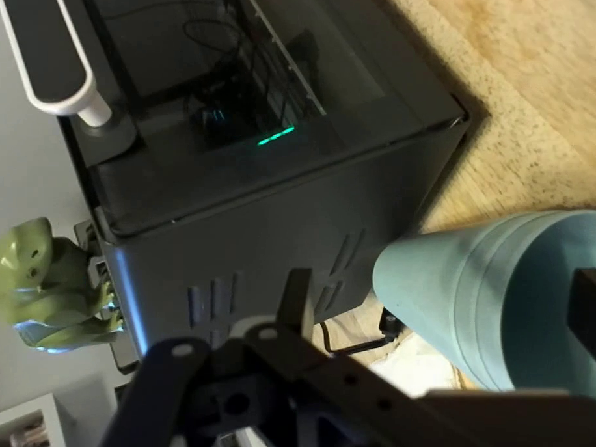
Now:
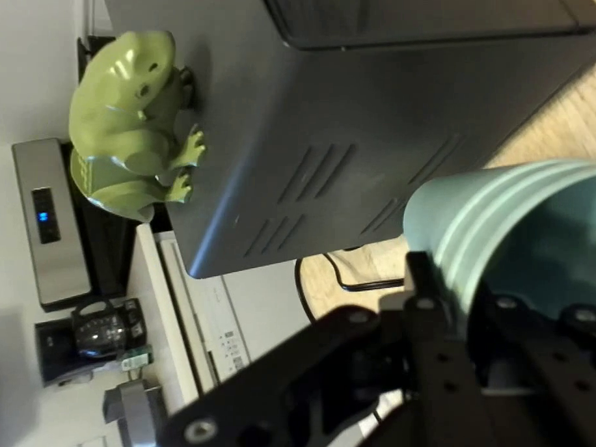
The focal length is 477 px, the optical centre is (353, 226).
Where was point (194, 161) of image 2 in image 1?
[111, 304]
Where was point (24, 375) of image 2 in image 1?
hidden
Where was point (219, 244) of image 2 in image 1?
hidden
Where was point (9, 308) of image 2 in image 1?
[90, 376]
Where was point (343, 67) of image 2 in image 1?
[174, 237]
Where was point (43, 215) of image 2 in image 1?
hidden
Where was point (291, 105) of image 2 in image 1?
[144, 272]
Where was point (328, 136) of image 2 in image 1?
[205, 275]
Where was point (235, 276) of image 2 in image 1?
hidden
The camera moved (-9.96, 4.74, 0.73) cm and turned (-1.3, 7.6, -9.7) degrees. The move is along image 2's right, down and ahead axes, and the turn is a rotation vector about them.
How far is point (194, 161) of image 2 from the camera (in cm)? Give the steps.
Match in image 1: (111, 304)
Lens distortion: small
Corrected for the turn = (111, 304) rotated by (1.3, -7.6, 9.7) degrees = (16, 248)
Shift in x = 16 - 194 = -178 px
Pixels from centre = 16 - 353 = -337 px
Depth = (focal length * move right - pixels from centre * move ahead) / shift = (477 * (-9.96) - (-337) * 0.73) / (-178) = (-4750.92 - (-246.01)) / (-178) = -4504.91 / (-178) = 25.3 cm
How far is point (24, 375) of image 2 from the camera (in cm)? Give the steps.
Match in image 1: hidden, so can't triangulate
Estimated depth ~ 153.9 cm
